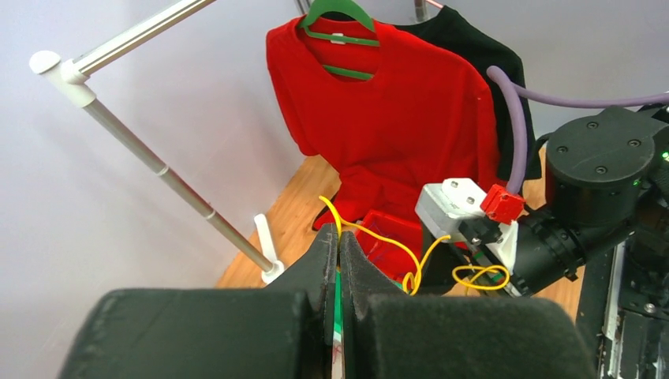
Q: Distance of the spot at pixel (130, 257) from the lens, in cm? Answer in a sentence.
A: The depth of the spot at pixel (130, 257) is 64.3 cm.
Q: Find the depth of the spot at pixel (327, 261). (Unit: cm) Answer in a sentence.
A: The range from the camera to the spot at pixel (327, 261) is 10.2 cm.
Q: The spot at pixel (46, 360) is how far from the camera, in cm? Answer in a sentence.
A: Along the camera's viewing axis, the spot at pixel (46, 360) is 56.4 cm out.
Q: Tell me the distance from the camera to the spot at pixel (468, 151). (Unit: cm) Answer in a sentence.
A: In this image, the depth of the spot at pixel (468, 151) is roughly 52.5 cm.
